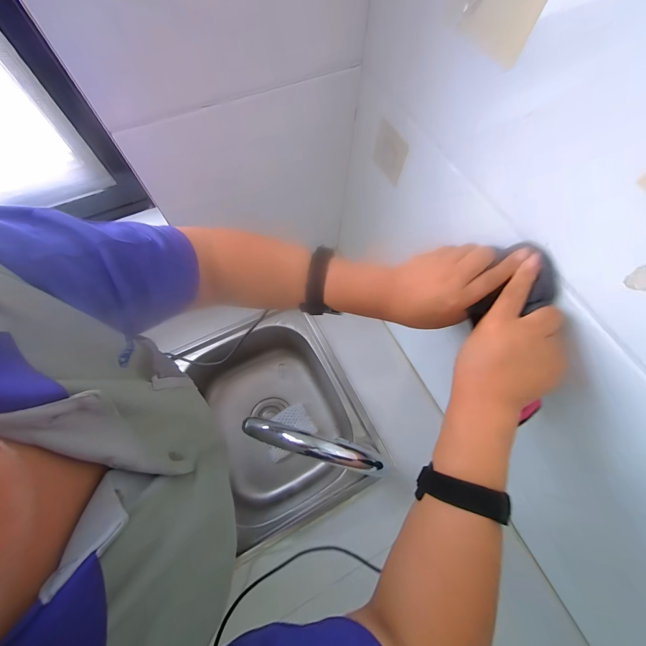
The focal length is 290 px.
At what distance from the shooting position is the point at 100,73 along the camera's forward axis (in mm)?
504

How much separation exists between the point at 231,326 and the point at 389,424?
396 mm

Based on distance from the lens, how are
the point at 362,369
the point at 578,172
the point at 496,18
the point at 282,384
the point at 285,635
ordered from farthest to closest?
1. the point at 578,172
2. the point at 282,384
3. the point at 362,369
4. the point at 496,18
5. the point at 285,635

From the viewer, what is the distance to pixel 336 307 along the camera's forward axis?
1.088 ft

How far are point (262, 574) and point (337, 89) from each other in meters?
0.715

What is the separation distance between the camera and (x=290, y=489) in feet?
2.160

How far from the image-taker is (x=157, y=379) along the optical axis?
0.257 metres

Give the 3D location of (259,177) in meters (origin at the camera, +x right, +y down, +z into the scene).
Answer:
(-0.105, -0.244, 0.489)

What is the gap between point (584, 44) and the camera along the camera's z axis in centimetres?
72.0

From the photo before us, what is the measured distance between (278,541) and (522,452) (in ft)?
1.393

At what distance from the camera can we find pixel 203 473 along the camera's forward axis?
0.263m

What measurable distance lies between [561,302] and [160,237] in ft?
1.246

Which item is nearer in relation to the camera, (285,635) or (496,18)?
(285,635)

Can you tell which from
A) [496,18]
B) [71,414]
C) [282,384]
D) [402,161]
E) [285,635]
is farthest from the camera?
[282,384]

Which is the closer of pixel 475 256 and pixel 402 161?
pixel 475 256

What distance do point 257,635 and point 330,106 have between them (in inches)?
21.75

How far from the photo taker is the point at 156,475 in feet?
0.745

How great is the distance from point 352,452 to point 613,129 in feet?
3.714

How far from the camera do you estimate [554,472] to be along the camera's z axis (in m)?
0.398

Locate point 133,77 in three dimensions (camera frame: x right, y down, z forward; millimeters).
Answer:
(-341, -441, 527)

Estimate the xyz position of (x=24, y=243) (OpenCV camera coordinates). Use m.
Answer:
(-0.193, -0.051, 0.189)

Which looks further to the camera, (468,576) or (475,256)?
(475,256)

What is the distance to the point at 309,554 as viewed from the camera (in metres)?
0.473
